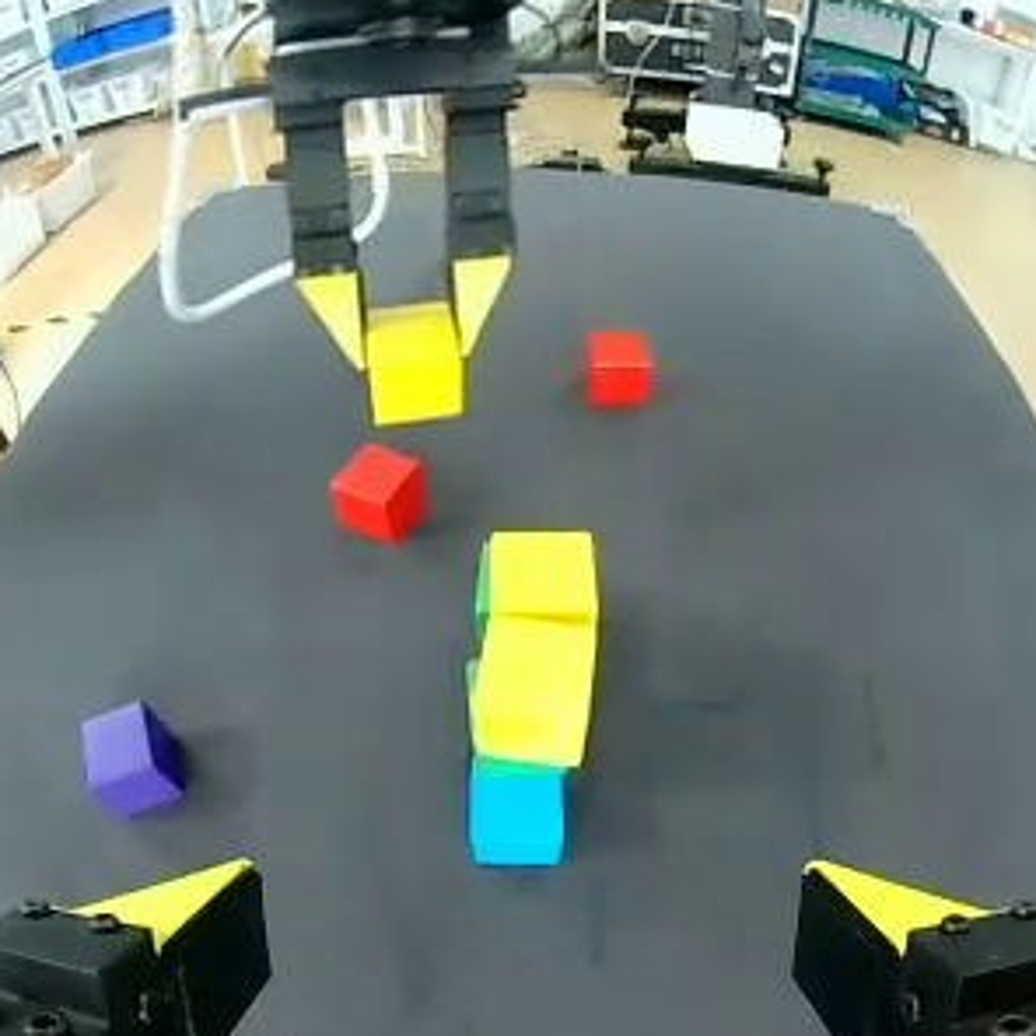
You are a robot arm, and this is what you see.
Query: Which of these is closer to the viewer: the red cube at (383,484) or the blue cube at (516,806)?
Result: blue cube
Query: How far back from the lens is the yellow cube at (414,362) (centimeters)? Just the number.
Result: 23.1
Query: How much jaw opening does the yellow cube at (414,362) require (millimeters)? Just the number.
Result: 30
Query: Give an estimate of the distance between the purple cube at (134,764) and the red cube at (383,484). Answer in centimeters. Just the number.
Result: 15.8
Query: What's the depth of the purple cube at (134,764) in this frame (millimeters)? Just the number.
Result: 233
